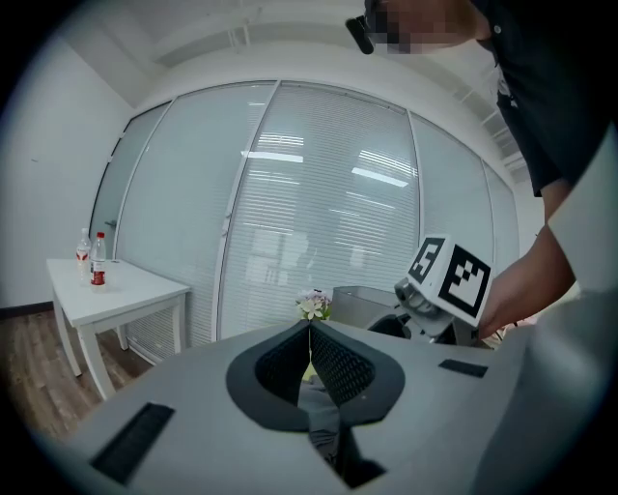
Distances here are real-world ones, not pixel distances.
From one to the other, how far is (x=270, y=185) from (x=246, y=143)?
1.107 ft

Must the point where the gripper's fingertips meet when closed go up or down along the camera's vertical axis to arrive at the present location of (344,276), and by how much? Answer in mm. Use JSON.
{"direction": "down", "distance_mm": 93}

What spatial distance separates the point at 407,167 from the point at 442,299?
3.464ft

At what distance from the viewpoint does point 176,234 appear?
26.99 inches

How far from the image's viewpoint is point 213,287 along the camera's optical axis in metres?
0.690

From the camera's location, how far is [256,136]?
0.748 m

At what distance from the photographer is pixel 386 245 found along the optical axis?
77.0 cm

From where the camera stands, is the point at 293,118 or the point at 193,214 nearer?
the point at 193,214

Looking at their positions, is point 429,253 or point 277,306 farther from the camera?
point 277,306

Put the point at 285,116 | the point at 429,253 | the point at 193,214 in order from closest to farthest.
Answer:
the point at 429,253, the point at 193,214, the point at 285,116

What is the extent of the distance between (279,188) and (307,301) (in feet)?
1.937

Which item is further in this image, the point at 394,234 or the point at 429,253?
the point at 394,234

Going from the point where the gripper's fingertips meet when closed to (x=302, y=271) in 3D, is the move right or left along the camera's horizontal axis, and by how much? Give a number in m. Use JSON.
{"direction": "left", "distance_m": 0.044}

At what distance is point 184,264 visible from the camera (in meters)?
0.683

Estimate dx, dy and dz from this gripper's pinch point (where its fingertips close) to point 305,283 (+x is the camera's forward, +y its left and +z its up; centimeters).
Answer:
(62.7, 2.9, -12.4)

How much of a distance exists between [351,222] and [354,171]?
0.315 m

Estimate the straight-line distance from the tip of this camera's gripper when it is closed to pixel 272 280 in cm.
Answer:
65.8

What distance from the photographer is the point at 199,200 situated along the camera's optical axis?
703mm

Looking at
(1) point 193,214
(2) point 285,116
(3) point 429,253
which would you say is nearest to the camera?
(3) point 429,253

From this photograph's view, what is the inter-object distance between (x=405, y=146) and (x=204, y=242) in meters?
1.438

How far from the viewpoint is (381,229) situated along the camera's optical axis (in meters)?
0.771

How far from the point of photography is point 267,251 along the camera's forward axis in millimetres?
733

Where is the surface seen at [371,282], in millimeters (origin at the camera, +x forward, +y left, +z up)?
(757, -338, -184)

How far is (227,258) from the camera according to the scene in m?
0.716

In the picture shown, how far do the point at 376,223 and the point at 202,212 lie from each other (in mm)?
980

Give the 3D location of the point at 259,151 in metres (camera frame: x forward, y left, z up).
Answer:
(0.748, 0.299, 0.582)

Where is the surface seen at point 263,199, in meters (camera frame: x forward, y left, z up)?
(0.740, 0.249, 0.266)
